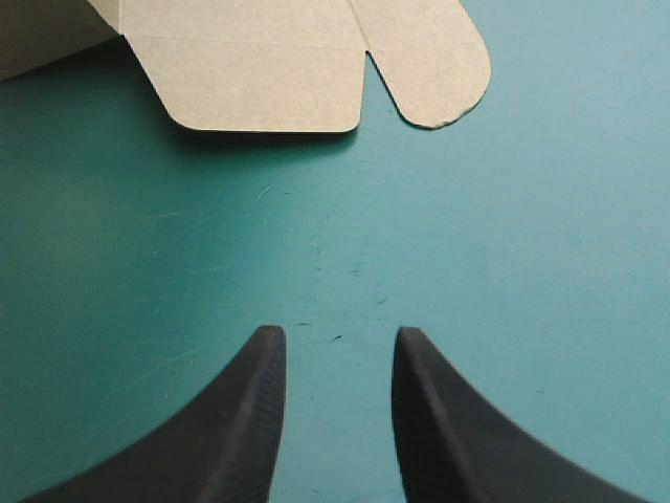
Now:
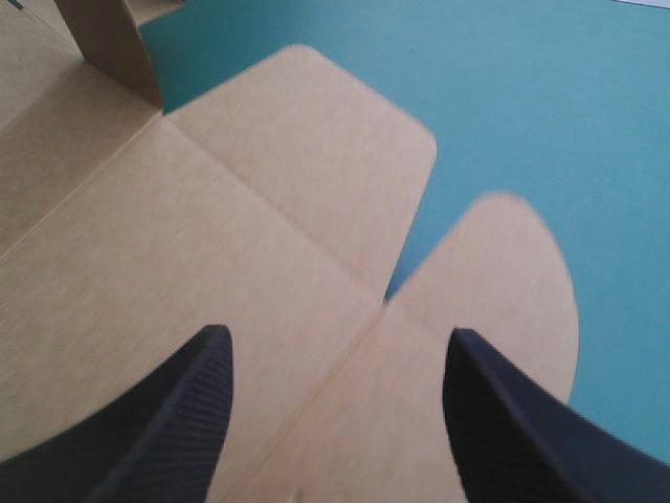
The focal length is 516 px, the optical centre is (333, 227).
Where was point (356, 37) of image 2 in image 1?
out of view
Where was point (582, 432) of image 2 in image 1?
on the gripper
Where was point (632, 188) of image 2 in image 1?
out of view
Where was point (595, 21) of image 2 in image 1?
out of view
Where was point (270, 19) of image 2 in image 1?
out of view
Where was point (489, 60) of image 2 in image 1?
out of view
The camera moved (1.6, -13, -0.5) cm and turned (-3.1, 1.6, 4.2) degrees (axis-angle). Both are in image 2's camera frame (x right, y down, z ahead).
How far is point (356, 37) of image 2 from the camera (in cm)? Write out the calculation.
In image 1: out of view, so can't triangulate
Depth by eye ≈ 51.8 cm
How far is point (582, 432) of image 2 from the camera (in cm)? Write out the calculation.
In image 1: it moves with the camera, so can't triangulate
Depth by eye ≈ 7.9 cm
